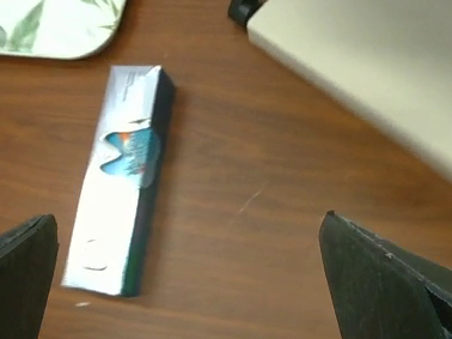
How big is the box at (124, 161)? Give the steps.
Physical size: about 18.3 cm
Edge pixels: (99, 291), (144, 66)
Size in pixels = sqrt((144 - 99)^2 + (291 - 66)^2) = 229 px
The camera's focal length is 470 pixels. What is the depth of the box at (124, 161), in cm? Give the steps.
Depth = focal length * physical size / size in pixels = 470 * 18.3 / 229 = 37.6 cm
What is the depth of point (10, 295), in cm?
11.1
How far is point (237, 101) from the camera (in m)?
0.405
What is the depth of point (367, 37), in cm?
36.1
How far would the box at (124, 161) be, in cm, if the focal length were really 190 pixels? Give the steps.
Depth = focal length * physical size / size in pixels = 190 * 18.3 / 229 = 15.2 cm
